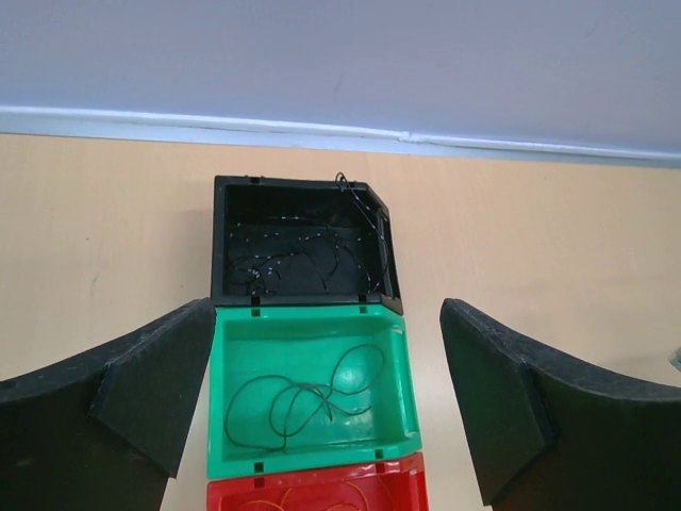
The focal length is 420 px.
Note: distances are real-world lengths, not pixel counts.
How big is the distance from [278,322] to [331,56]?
27.6 cm

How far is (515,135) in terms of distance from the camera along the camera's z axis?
58.5 centimetres

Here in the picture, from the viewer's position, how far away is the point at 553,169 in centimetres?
58.5

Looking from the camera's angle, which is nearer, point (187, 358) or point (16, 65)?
point (187, 358)

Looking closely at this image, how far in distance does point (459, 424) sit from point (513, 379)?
361mm

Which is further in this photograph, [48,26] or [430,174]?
[430,174]

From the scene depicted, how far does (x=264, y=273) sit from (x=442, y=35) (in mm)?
298

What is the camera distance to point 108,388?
8.4 cm

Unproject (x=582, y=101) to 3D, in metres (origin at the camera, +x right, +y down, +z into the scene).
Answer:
(0.309, -0.207, 0.533)

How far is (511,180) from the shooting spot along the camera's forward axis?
55.7 cm

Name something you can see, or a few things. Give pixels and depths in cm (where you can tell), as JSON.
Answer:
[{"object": "green bin", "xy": [309, 383], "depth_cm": 38.9}, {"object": "black bin", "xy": [303, 245], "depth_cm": 44.3}, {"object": "red bin", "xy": [319, 492]}]

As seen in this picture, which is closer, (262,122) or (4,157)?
(4,157)

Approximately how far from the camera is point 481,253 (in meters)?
0.499

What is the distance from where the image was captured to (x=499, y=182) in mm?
550

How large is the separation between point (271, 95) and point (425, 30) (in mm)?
176

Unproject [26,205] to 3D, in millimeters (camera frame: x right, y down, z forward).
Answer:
(-302, -53, 391)

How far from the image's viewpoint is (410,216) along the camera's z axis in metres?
0.494

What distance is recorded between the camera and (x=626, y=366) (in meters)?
0.489
